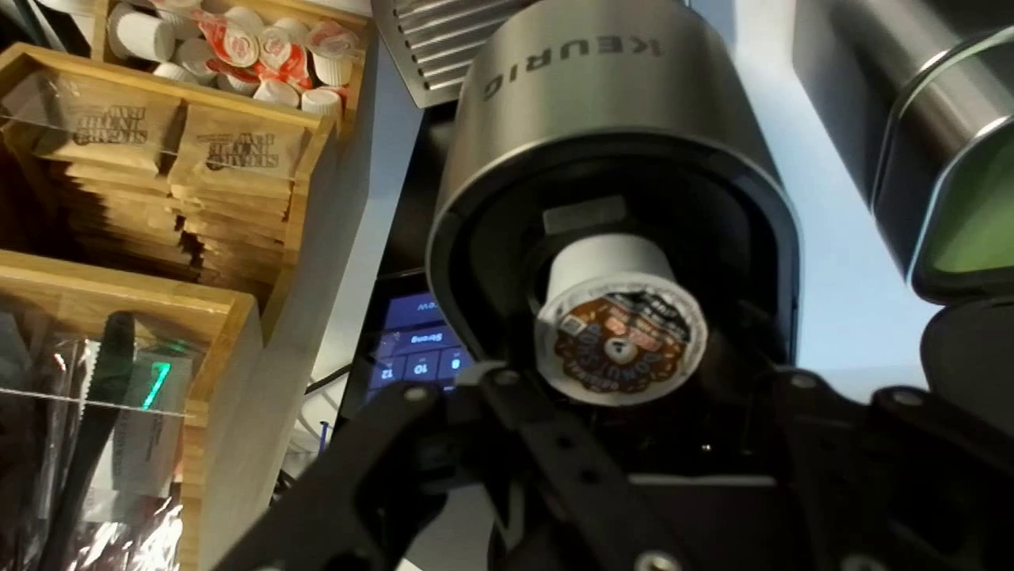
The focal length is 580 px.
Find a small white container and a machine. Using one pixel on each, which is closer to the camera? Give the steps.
Small white container: pixel (325, 96), depth ≈ 41.7 cm
Machine: pixel (667, 454), depth ≈ 21.1 cm
Depths: 21.1 < 41.7
Closer to the camera: machine
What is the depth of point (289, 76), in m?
0.418
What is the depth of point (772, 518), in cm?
8.8
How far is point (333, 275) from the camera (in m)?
0.425
